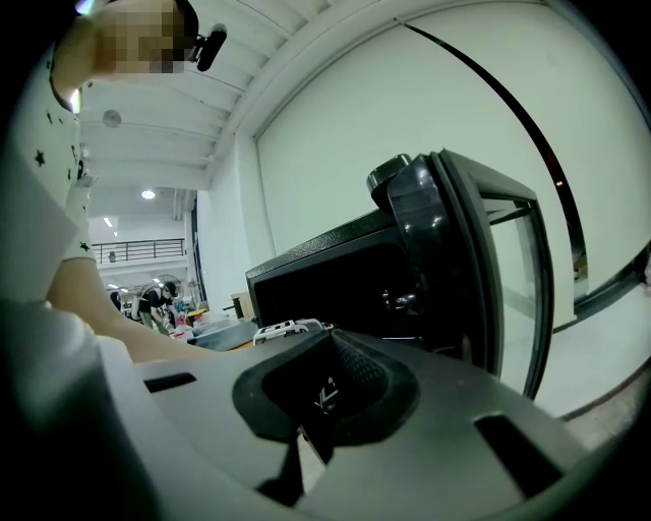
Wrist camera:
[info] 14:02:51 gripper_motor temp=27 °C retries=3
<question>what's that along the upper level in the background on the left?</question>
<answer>a dark metal railing</answer>
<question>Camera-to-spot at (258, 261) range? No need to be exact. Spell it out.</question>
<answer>One thousand one hundred seventy-four millimetres</answer>
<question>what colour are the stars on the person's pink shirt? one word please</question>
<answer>black, but the shirt's white</answer>
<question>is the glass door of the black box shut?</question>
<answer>no, it's swung open.</answer>
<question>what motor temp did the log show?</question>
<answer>27 °C</answer>
